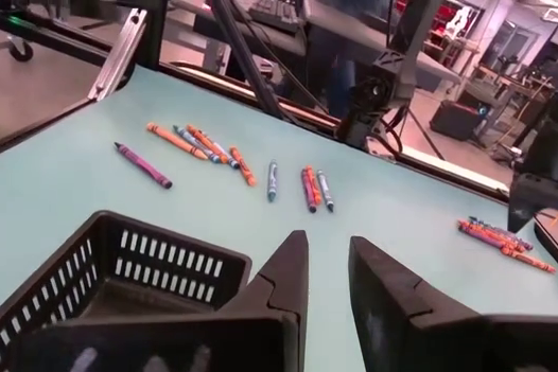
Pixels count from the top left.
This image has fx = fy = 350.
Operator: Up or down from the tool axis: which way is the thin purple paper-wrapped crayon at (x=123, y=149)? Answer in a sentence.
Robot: To aim directly at the thin purple paper-wrapped crayon at (x=123, y=149), the end effector must shift, in its own frame, down.
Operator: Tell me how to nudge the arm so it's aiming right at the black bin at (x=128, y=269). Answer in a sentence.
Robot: Move the gripper 137 mm to the left and 86 mm down.
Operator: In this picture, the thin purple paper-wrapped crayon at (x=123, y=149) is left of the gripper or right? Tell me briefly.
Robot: Left!
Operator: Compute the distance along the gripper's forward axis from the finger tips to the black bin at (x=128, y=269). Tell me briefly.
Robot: 120 mm.
